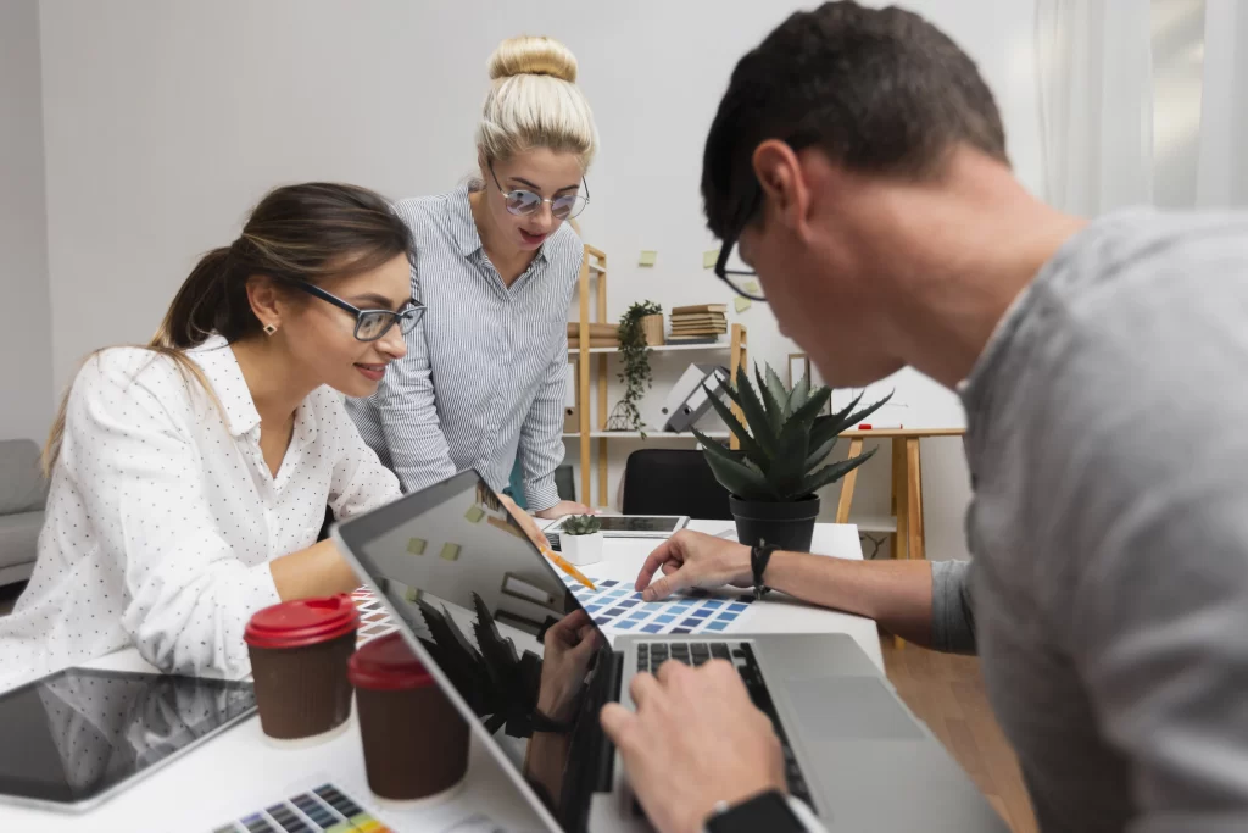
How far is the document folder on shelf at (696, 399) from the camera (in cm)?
324.0
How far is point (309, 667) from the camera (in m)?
0.596
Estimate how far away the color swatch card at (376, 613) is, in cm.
91.7
